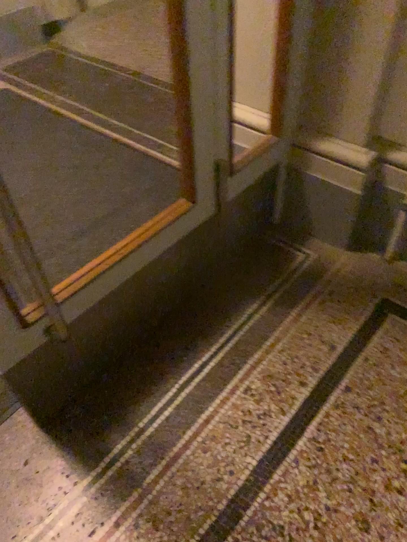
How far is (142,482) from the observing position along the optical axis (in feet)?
4.13

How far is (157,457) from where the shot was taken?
51.4 inches

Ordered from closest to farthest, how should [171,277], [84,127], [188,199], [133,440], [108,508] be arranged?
[108,508] < [133,440] < [171,277] < [188,199] < [84,127]

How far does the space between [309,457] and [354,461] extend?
12 centimetres

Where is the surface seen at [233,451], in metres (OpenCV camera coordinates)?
(0.09, 0.54, 1.31)

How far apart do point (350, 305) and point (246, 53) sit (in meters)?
1.02

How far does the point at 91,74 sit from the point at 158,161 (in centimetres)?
124

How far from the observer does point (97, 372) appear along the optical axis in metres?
1.47

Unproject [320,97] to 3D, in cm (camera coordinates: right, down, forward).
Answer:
(42, -60, 160)

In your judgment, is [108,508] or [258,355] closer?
[108,508]

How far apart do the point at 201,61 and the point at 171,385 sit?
969 mm

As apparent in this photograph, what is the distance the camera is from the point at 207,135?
131 cm

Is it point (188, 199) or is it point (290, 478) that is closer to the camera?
point (290, 478)

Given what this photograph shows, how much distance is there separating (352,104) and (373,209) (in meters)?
0.43

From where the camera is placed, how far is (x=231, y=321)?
1626 mm

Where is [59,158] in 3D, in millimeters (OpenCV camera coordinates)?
(-766, -571, 2408)

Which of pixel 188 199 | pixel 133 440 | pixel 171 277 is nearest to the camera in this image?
pixel 133 440

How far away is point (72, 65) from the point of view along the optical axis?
3236 mm

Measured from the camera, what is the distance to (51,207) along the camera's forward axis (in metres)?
2.11

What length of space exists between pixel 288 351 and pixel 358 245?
1.93 feet

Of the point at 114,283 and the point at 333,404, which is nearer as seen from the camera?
the point at 114,283

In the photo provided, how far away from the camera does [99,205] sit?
6.92ft

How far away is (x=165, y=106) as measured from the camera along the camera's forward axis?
9.14 ft
